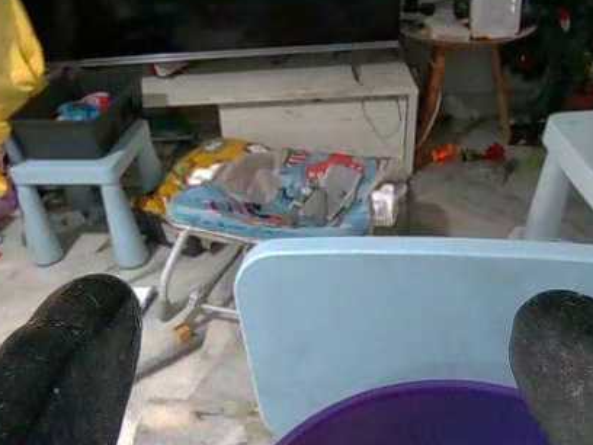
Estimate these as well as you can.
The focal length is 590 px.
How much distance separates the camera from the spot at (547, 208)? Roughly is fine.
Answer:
106 centimetres
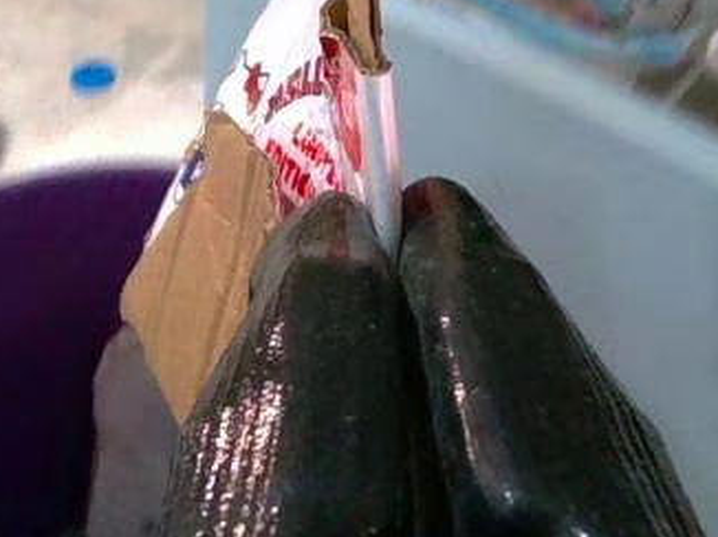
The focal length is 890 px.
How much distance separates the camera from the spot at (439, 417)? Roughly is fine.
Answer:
7 centimetres
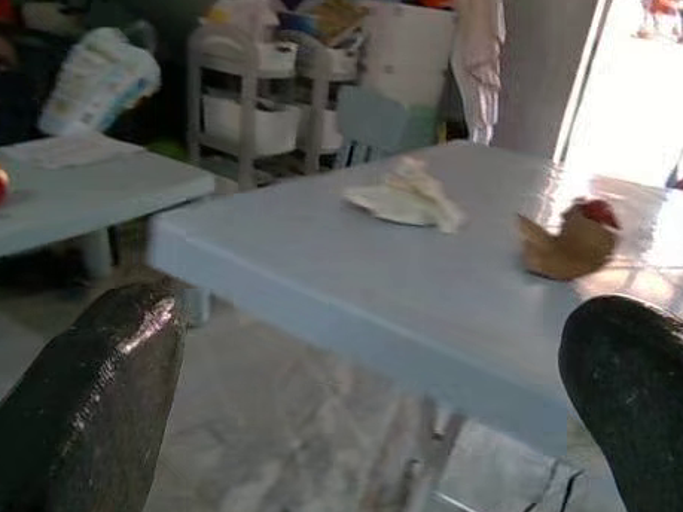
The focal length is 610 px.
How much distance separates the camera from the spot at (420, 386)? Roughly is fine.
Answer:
40 centimetres
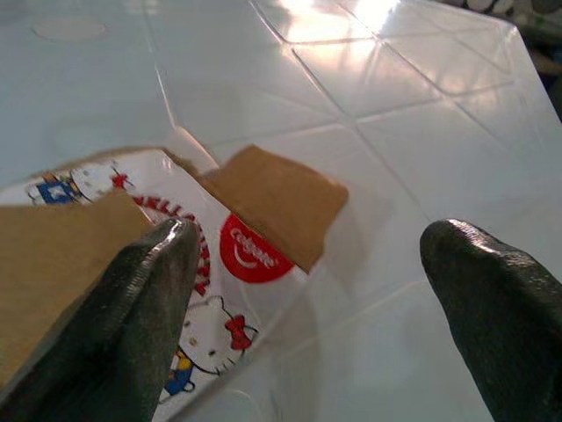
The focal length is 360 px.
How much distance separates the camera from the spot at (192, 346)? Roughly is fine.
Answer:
12 centimetres
